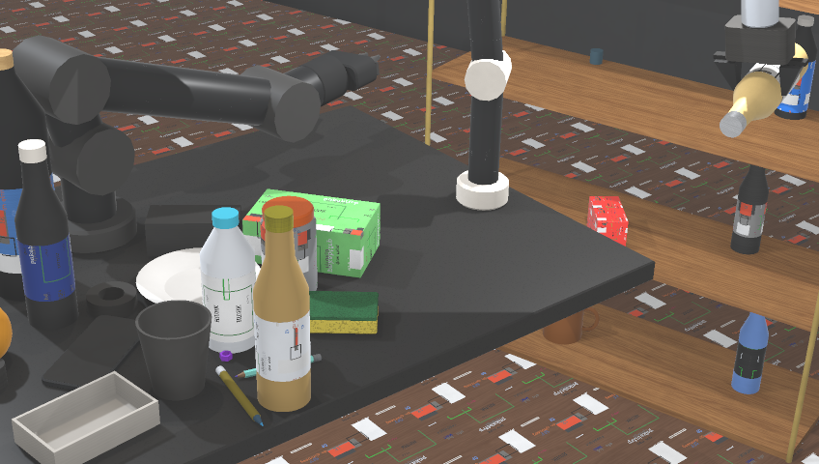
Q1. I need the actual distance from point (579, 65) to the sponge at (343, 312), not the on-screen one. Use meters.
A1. The segment joining point (579, 65) and the sponge at (343, 312) has a length of 1.41 m.

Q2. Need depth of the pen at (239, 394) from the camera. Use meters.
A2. The pen at (239, 394) is at a depth of 1.43 m.

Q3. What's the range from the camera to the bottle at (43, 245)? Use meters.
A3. The estimated depth of the bottle at (43, 245) from the camera is 1.50 m.

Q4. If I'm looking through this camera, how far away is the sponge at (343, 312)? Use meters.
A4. The sponge at (343, 312) is at a depth of 1.55 m.

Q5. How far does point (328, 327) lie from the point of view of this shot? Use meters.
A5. The distance from the camera to point (328, 327) is 1.55 m.

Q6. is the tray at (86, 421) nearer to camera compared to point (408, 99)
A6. Yes.

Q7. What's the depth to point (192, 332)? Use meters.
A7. Point (192, 332) lies at roughly 1.46 m from the camera.

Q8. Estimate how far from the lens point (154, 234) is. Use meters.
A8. The distance from the camera to point (154, 234) is 1.70 m.

